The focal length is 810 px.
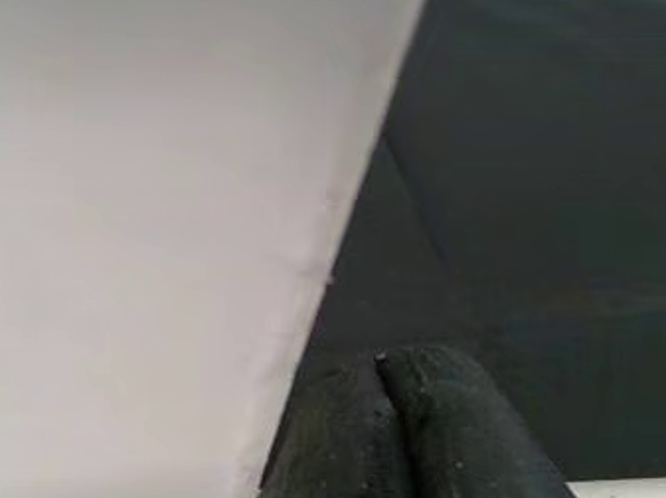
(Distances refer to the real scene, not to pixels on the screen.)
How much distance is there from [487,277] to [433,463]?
0.209m

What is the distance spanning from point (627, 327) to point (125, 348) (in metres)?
0.227

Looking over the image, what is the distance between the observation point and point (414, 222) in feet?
0.941

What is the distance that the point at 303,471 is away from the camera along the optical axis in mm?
69

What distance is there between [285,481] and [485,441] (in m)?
0.018

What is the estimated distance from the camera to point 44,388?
7.3 cm

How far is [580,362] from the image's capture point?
0.253m

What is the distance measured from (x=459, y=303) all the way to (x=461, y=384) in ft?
0.603

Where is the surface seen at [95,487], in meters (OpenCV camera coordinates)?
(-0.022, 0.022, 0.073)

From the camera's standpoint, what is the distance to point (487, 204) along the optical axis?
301 mm

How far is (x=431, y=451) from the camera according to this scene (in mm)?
69

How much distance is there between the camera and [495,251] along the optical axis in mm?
283

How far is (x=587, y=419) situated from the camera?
9.34 inches

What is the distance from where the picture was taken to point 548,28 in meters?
0.414

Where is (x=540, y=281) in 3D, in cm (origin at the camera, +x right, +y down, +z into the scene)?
(7.1, 1.1, 27.7)

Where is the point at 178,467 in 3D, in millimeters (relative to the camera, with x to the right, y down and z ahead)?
(-15, 21, 76)
